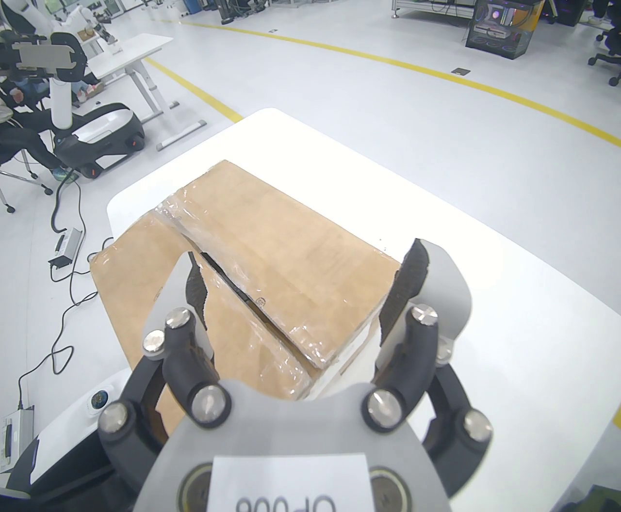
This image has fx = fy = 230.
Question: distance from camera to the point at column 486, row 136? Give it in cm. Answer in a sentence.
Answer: Measured from the camera, the point at column 486, row 136 is 134 cm away.

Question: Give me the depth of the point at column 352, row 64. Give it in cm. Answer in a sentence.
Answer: The picture puts the point at column 352, row 64 at a depth of 214 cm.

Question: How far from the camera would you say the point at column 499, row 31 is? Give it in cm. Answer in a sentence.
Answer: The depth at the point at column 499, row 31 is 175 cm.

